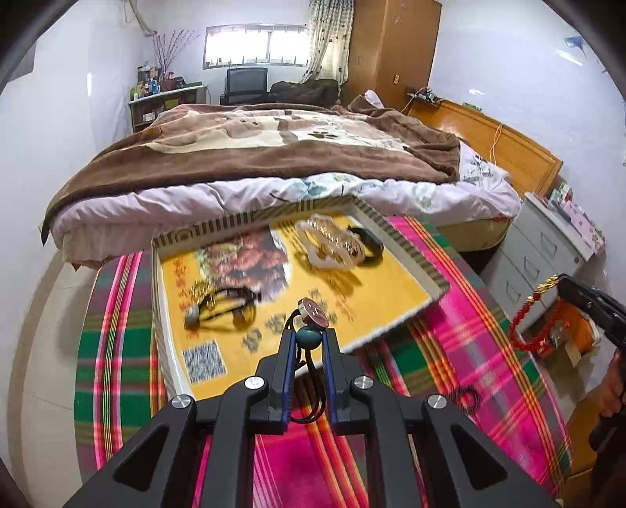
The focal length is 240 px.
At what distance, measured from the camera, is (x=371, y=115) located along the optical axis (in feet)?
5.01

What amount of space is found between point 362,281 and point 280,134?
0.86 meters

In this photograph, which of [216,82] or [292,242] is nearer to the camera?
[292,242]

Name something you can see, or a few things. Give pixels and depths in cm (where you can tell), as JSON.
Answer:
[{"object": "black cord necklace", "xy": [309, 332]}, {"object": "bed", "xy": [274, 156], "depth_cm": 69.1}, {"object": "black band", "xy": [369, 244]}, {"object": "yellow tray", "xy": [391, 301], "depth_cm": 28.4}]

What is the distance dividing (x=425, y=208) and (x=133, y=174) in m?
0.88

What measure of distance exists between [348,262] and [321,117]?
1500 millimetres

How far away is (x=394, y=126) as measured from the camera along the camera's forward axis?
1.32 metres

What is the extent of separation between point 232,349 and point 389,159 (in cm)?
92.6

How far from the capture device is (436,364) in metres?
0.23

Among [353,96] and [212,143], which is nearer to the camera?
[212,143]

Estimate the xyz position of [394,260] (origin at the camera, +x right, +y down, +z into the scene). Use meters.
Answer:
(0.124, -0.019, 0.339)

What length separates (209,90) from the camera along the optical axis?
6.031 ft

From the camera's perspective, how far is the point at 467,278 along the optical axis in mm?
337

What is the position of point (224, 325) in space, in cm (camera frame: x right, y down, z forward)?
(-8.9, 5.4, 23.4)

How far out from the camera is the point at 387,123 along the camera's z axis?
4.459 feet

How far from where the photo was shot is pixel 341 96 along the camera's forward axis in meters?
2.14

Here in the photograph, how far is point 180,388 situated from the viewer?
0.588ft

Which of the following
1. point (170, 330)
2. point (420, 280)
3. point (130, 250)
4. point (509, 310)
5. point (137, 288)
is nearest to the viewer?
point (170, 330)
